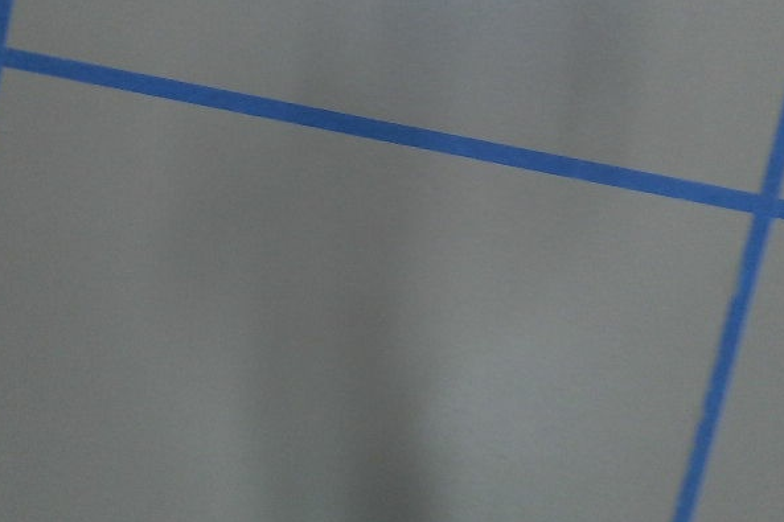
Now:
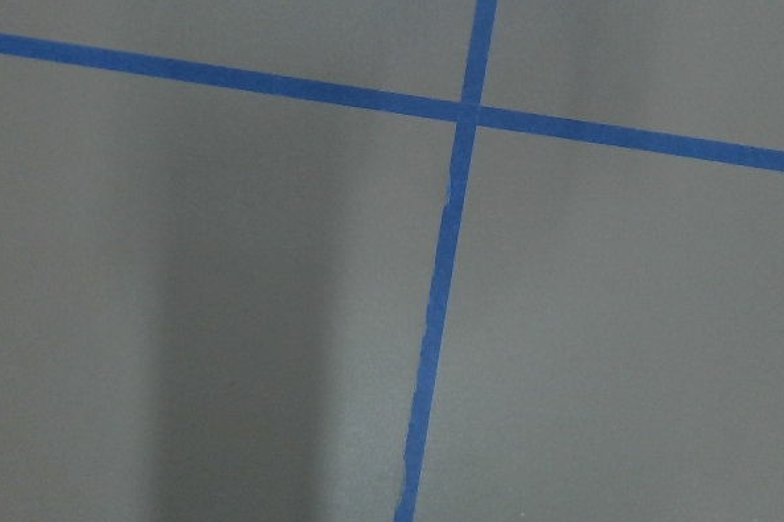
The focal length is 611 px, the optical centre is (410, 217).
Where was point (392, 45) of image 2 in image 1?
[692, 134]
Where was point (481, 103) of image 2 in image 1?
[780, 196]
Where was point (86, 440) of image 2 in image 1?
[359, 507]
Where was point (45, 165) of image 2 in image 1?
[340, 236]
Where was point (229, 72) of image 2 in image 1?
[528, 153]
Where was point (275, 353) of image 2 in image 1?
[552, 432]
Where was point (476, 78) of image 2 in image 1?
[775, 170]
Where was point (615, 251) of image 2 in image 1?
out of view
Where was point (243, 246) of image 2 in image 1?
[529, 325]
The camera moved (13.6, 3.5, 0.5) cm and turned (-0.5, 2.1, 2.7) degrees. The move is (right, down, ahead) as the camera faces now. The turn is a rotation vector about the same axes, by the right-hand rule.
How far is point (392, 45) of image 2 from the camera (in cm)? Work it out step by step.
Match in image 1: (692, 134)
Lens distortion: small
Without the rotation = (692, 134) rotated by (0.5, -2.1, -2.7) degrees = (661, 117)
Shift in x = 661 - 392 = 269 px
Pixels from centre = 661 - 410 = 251 px
Depth = (focal length · move right - pixels from centre · move ahead) / shift = (611 · 13.6 - 251 · 0.5) / 269 = (8309.6 - 125.5) / 269 = 8184.1 / 269 = 30.4 cm
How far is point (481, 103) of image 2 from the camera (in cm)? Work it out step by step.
Match in image 1: (780, 196)
Lens distortion: small
Without the rotation = (780, 196) rotated by (0.5, -2.1, -2.7) degrees = (749, 175)
Shift in x = 749 - 481 = 268 px
Pixels from centre = 749 - 410 = 339 px
Depth = (focal length · move right - pixels from centre · move ahead) / shift = (611 · 13.6 - 339 · 0.5) / 268 = (8309.6 - 169.5) / 268 = 8140.1 / 268 = 30.4 cm
